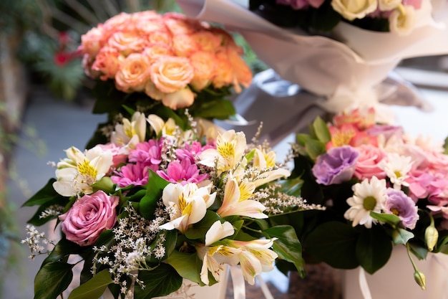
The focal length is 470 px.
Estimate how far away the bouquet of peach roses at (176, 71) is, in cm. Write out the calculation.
Opposite edges: (87, 74), (252, 75)
True span ≈ 25.2 cm
Span in the image = √((252 − 87)² + (75 − 74)²) = 165 px
Depth = focal length × true span / span in the image = 470 × 25.2 / 165 = 71.8 cm
